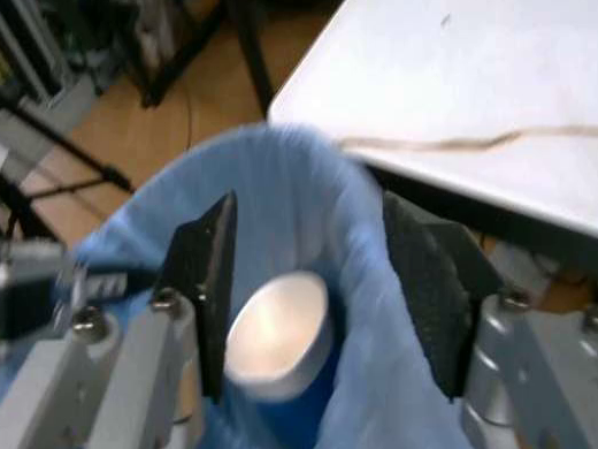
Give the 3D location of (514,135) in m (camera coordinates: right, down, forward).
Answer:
(0.140, -0.044, 0.250)

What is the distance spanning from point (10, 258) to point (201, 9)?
8.119 feet

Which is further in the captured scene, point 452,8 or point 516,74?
point 452,8

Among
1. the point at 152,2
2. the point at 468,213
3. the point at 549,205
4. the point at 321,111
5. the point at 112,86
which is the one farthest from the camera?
the point at 112,86

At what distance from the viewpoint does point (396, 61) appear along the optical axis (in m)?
0.323

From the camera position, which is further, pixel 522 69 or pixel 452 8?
pixel 452 8

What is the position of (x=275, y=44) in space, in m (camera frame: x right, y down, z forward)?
(-0.127, -0.725, 1.965)

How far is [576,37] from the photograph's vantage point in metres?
0.276

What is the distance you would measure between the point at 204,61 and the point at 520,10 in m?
2.032

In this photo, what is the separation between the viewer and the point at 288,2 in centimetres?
194.8

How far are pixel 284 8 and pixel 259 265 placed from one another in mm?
2086

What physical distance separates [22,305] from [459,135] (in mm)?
300

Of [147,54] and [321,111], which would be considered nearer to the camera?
[321,111]

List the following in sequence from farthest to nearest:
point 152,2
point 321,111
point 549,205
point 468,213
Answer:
point 152,2
point 321,111
point 468,213
point 549,205

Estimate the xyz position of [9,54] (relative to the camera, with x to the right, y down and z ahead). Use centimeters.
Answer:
(-179.7, -79.0, 214.4)

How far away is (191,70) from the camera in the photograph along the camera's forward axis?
6.868ft

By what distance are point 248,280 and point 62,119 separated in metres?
2.452

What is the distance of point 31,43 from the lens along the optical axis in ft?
7.057

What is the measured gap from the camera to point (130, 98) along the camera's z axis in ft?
7.032

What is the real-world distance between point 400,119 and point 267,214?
0.116 m

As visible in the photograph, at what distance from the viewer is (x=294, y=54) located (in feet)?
6.071

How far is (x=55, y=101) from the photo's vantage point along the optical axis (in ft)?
7.590

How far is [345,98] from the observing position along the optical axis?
0.318 metres
